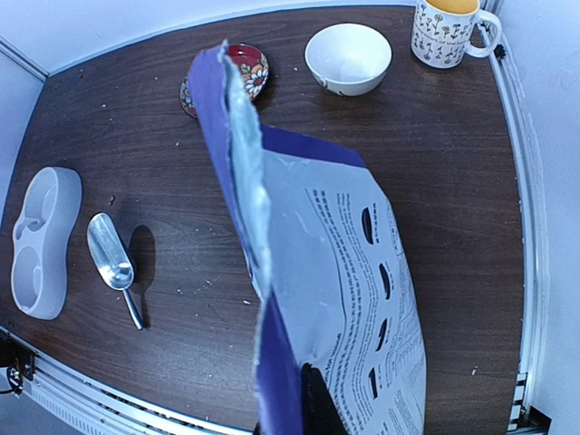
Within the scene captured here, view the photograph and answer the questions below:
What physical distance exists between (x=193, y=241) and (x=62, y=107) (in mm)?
554

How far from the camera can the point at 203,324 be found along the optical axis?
38.8 centimetres

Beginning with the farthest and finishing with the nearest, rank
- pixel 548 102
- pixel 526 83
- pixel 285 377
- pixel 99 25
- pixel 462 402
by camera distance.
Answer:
1. pixel 99 25
2. pixel 526 83
3. pixel 548 102
4. pixel 462 402
5. pixel 285 377

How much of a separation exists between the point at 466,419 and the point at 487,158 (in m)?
0.352

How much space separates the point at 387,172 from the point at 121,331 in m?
0.462

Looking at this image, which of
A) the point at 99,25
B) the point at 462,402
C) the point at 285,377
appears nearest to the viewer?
the point at 285,377

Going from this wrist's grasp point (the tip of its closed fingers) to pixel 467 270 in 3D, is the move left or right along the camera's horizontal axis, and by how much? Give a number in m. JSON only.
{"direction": "right", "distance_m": 0.214}

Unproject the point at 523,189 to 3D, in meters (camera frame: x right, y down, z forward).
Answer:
(0.322, -0.036, 0.349)

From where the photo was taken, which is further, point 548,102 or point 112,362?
point 112,362

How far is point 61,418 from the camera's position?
1.287ft

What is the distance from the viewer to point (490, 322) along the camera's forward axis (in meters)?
0.317

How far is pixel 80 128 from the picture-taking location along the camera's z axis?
540 millimetres

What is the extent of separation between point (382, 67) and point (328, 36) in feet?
0.315

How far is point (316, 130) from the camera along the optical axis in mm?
422

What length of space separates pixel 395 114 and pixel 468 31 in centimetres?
16.8

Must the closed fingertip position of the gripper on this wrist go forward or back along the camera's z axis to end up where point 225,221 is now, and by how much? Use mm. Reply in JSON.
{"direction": "forward", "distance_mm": 324}

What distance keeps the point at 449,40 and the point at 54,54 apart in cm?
94.9

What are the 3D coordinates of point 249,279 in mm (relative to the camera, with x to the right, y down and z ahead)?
(-58, 84, 391)

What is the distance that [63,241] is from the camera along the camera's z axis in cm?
46.4

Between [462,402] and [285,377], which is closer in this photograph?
[285,377]

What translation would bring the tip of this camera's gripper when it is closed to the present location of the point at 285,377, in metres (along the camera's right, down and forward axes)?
(-0.004, -0.013, -0.020)

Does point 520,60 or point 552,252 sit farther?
point 520,60

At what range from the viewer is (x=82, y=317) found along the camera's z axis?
0.431 metres

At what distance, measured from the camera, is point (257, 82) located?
1.483ft

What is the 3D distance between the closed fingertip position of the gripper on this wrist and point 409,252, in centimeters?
30.2

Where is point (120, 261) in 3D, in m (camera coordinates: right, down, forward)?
(-0.251, 0.067, 0.393)

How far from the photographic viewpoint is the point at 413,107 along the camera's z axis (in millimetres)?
403
